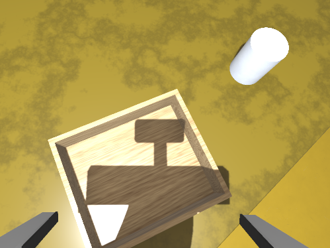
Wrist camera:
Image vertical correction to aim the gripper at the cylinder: Up.
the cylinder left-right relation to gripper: Right.
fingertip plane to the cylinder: 22.2 centimetres.
